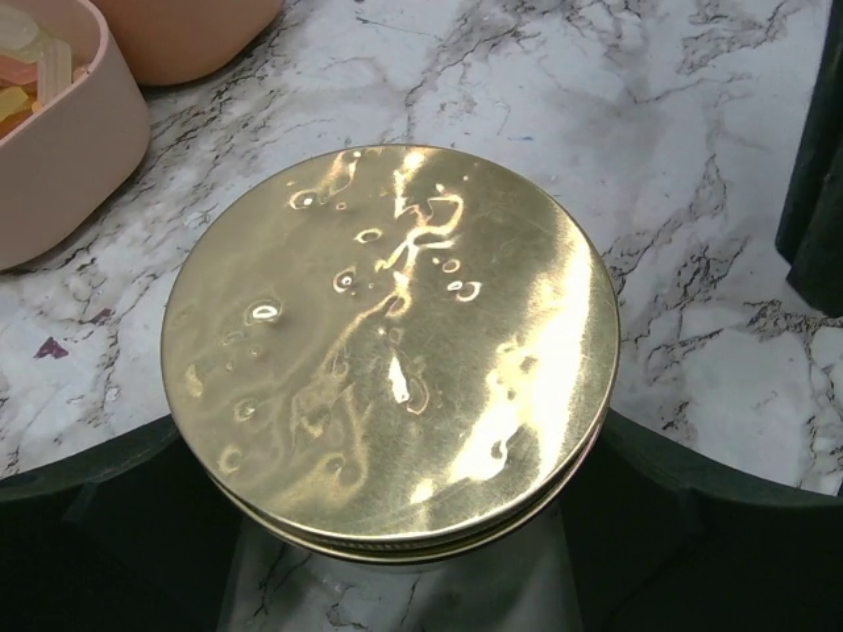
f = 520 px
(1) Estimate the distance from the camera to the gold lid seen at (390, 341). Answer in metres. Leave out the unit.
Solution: 0.088
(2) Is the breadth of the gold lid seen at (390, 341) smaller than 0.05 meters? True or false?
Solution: false
